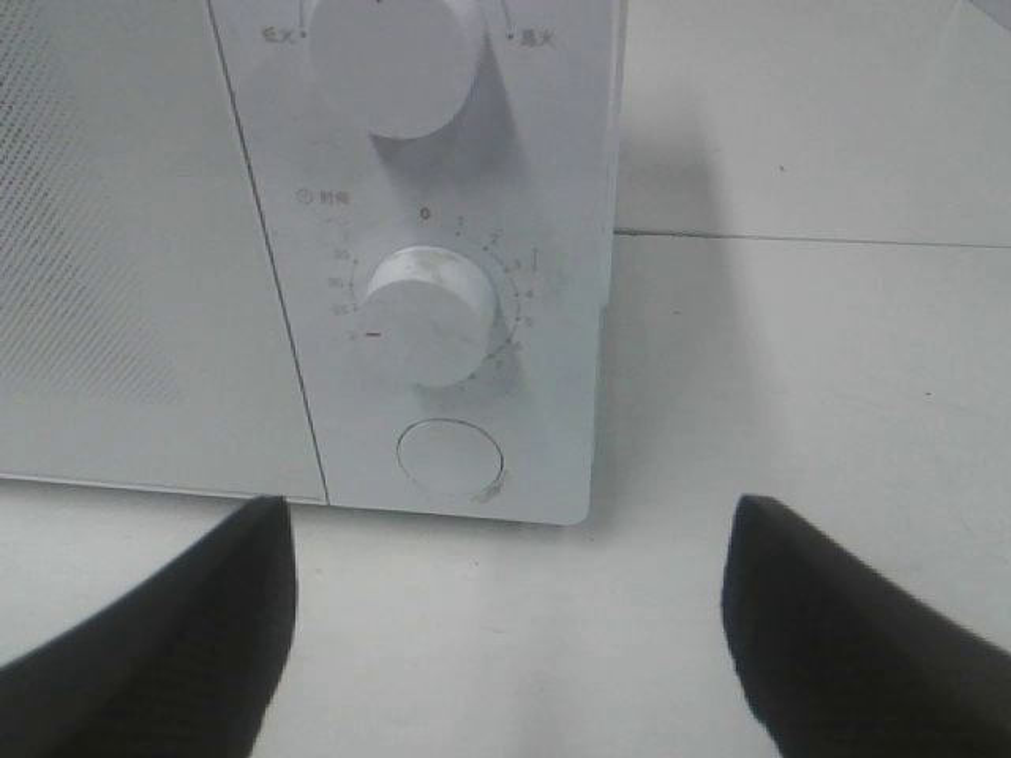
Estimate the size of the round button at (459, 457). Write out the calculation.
True size ≈ 3.6 cm
Edges: (398, 457), (503, 457)
Size in the image = 503 - 398 = 105 px
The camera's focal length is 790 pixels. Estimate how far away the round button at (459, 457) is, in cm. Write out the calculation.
Depth = focal length × true size / size in the image = 790 × 3.6 / 105 = 27.1 cm
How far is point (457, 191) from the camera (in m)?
0.20
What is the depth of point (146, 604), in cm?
8.4
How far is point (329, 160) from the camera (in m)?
0.20
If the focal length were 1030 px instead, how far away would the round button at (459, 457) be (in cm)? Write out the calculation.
Depth = focal length × true size / size in the image = 1030 × 3.6 / 105 = 35.3 cm
